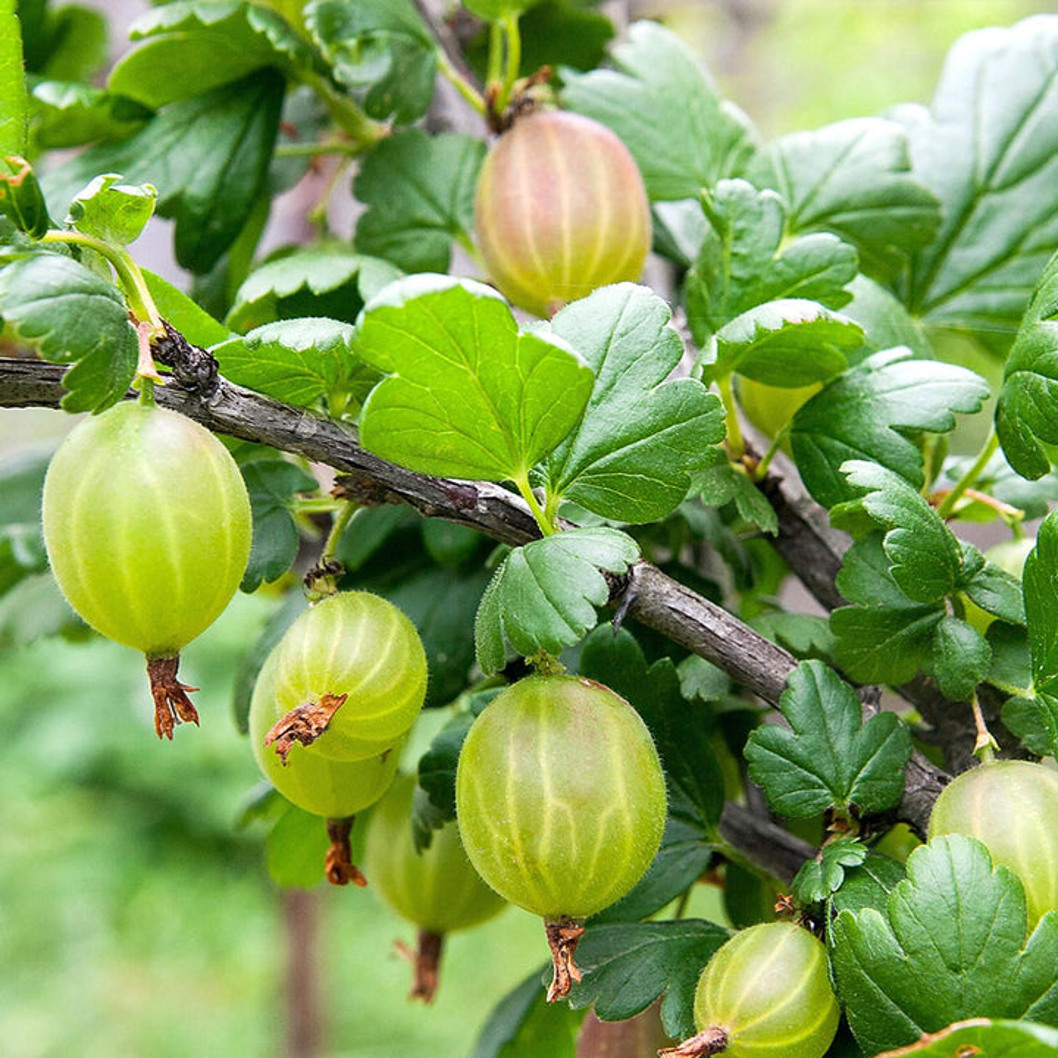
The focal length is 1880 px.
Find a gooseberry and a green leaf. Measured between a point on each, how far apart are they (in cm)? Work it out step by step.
Gooseberry: pixel (146, 537), depth ~ 13.8 cm
Green leaf: pixel (631, 410), depth ~ 15.4 cm
Difference in the image plane ~ 3.8 cm
Depth difference = 15.4 - 13.8 = 1.6 cm
Straight-line distance = sqrt(difference in the image plane**2 + depth difference**2) = sqrt(3.8**2 + 1.6**2) = 4.1 cm
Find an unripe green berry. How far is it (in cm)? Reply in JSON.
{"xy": [560, 210], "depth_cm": 19.0}
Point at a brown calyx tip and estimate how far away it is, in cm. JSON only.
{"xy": [169, 697], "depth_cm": 14.6}
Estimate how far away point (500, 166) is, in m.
0.198
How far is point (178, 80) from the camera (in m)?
0.211
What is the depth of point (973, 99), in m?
0.221
